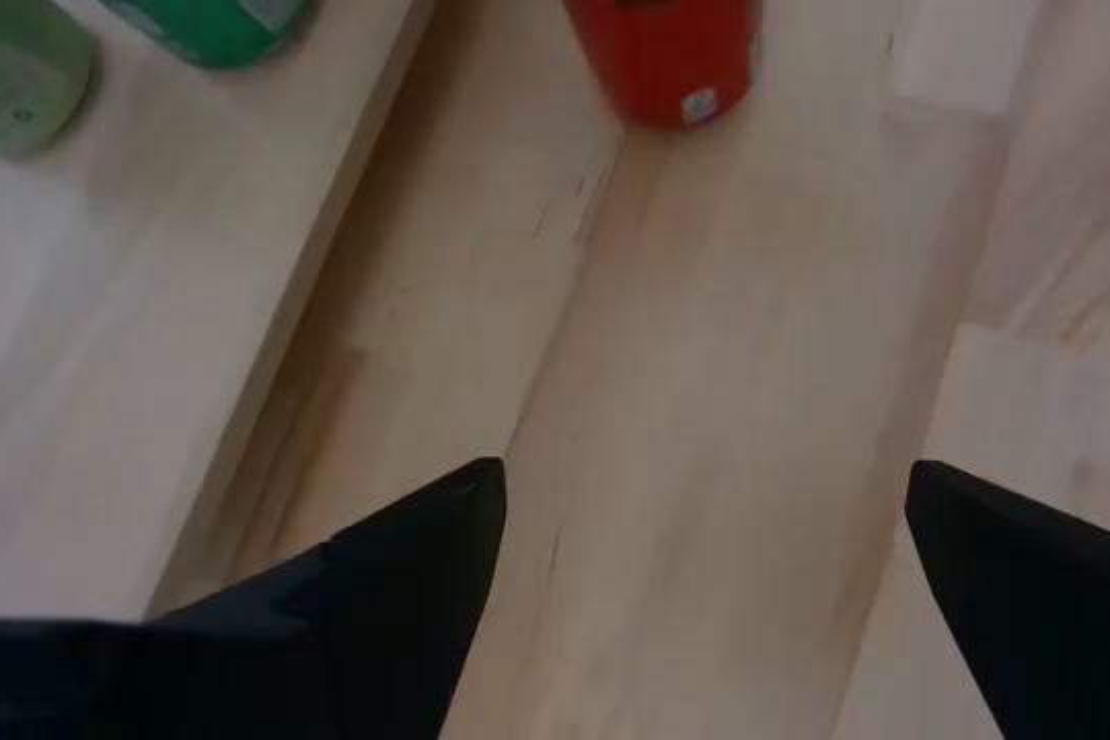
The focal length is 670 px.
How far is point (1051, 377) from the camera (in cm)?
22.0
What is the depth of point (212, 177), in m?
0.23
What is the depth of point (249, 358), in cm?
21.9
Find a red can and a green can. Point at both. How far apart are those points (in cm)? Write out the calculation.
Red can: at (669, 48), depth ≈ 20.4 cm
Green can: at (220, 31), depth ≈ 22.5 cm
Difference in the image plane ≈ 15.3 cm
Depth difference = 22.5 − 20.4 = 2.1 cm
Straight-line distance = √(difference in the image plane² + depth difference²) = √(15.3² + 2.1²) = 15.4 cm
